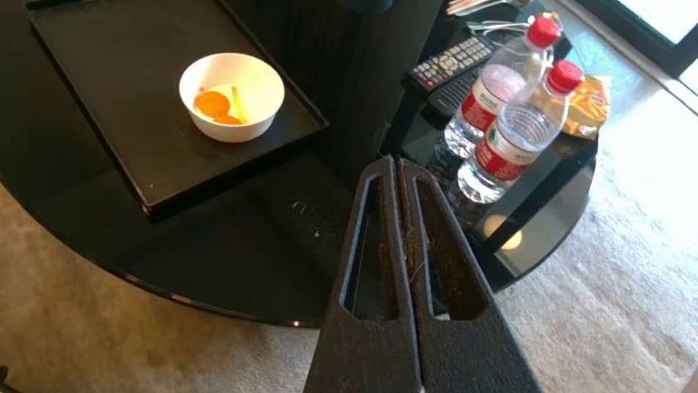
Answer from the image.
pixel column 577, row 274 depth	1131 millimetres.
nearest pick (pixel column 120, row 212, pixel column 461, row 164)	Pixel column 120, row 212.
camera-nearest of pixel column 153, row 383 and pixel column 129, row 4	Pixel column 129, row 4.
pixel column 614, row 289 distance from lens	1129 millimetres.
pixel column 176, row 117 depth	583 millimetres.
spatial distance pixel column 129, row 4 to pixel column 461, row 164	522 millimetres.
